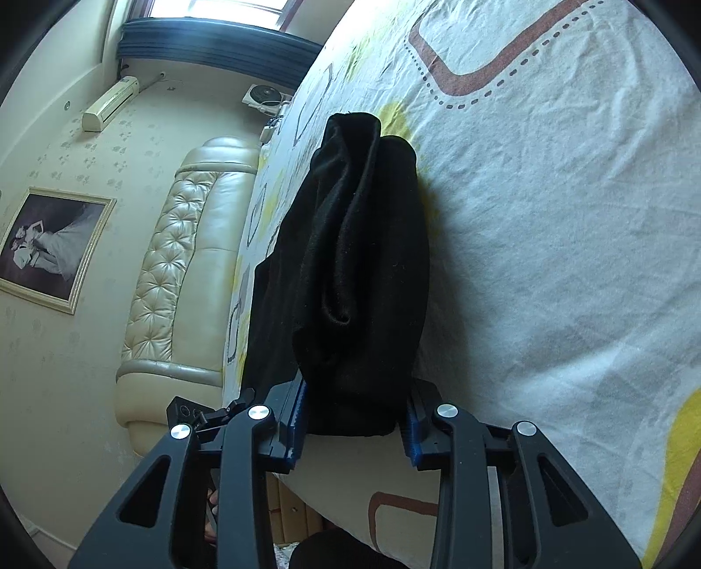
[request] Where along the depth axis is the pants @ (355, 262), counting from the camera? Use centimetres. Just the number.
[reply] 10.7
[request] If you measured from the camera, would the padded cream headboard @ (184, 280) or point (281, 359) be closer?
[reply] point (281, 359)
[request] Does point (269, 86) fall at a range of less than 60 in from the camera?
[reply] No
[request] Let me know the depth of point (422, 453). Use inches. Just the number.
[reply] 2.6
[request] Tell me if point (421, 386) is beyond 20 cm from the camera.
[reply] No
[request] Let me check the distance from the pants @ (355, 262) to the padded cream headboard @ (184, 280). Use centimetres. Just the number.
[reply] 129.6
